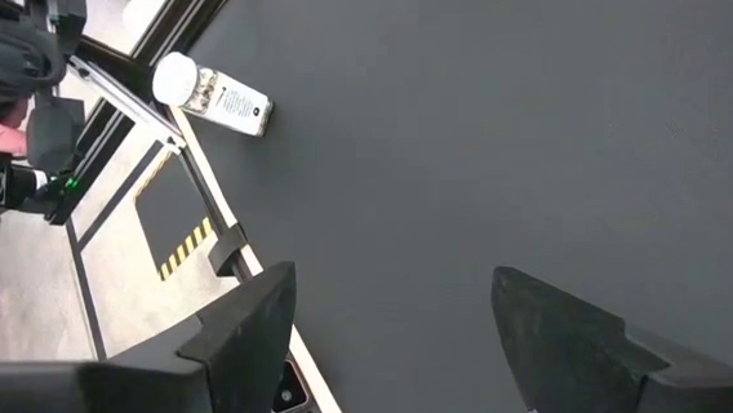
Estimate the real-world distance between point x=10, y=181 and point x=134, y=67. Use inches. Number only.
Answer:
9.4
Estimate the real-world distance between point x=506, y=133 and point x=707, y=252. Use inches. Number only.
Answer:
5.5
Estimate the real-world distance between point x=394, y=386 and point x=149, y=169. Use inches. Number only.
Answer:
77.0
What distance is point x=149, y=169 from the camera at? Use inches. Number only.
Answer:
76.7
